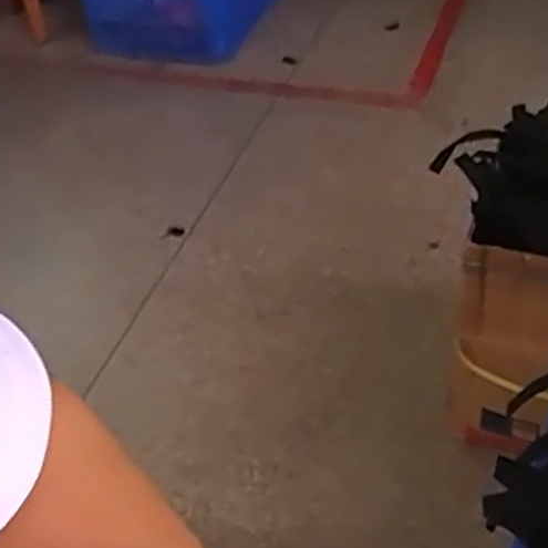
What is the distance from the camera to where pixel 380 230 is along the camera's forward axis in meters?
1.822

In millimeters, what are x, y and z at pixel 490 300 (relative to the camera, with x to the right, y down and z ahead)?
(292, 36, 1114)

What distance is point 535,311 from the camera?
108.4 centimetres

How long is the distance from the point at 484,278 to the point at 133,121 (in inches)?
52.07

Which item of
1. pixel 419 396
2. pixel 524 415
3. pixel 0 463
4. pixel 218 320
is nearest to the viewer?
pixel 0 463

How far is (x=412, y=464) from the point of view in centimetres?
130.2

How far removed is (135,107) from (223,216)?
57.0cm

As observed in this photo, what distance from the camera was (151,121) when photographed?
219.8 centimetres

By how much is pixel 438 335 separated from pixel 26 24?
5.463 ft

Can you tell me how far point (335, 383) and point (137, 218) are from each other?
66.6 centimetres

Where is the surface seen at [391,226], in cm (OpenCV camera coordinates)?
(25.2, -10.0, 180.4)

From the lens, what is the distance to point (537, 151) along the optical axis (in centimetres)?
116.4

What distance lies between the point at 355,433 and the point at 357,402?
0.060 metres

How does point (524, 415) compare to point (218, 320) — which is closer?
point (524, 415)

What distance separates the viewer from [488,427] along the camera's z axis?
4.073 feet

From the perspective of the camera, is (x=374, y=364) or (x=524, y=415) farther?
(x=374, y=364)

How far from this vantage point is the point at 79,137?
2.227 metres

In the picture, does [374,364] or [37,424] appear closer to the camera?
[37,424]

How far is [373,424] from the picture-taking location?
137.3 centimetres

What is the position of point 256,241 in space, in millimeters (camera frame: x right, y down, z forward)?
(-29, -61, 1730)

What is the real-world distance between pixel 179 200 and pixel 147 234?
12.0 centimetres

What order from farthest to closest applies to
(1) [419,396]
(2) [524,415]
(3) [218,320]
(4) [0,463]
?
(3) [218,320], (1) [419,396], (2) [524,415], (4) [0,463]

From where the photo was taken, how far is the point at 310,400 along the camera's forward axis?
1.431 m
